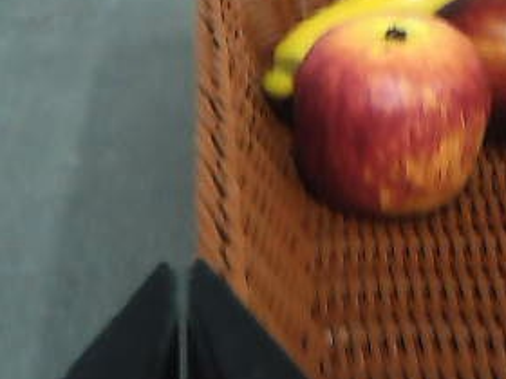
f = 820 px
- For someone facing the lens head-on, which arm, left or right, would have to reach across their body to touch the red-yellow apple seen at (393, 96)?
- Right
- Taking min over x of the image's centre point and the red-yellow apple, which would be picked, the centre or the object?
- The centre
